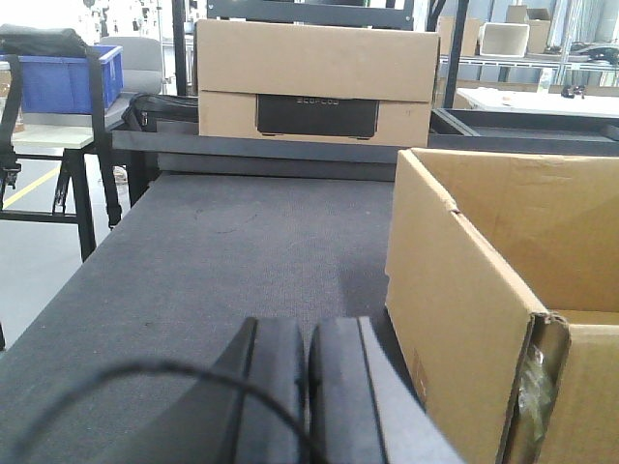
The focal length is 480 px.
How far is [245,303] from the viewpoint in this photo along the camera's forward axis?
1.929ft

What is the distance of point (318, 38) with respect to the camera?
93.3 cm

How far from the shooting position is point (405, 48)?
953 millimetres

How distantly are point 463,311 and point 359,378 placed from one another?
263 millimetres

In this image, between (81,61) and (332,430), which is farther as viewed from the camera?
(81,61)

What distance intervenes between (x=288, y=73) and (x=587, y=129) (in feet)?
2.711

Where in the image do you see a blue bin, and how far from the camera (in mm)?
(69, 78), 1404 mm

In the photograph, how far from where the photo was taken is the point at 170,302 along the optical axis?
58.3 cm

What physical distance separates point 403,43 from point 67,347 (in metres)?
0.791

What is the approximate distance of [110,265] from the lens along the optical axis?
664mm

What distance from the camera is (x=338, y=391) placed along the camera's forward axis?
7.7 cm

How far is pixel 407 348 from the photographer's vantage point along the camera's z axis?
0.479m

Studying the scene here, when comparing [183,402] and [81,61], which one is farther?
[81,61]

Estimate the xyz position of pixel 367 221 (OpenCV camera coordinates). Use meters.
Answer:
(0.121, 0.019, 0.836)

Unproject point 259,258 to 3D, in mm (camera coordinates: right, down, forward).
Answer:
(-56, 69, 697)

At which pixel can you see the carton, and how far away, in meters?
(484, 290), 0.288 meters

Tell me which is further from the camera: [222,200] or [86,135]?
[86,135]

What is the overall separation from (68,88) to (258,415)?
61.04 inches

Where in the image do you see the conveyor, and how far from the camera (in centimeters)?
(231, 251), 71.3 centimeters

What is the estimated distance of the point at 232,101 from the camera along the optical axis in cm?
96.1
